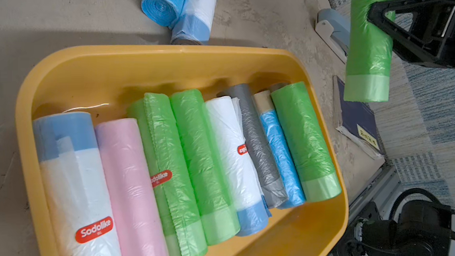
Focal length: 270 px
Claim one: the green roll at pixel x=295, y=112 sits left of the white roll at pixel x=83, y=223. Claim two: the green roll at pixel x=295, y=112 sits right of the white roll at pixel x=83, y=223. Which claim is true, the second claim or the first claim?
The second claim

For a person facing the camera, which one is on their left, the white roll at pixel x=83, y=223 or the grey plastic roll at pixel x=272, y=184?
The grey plastic roll

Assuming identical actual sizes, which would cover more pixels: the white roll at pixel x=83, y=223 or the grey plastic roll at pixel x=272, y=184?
The white roll

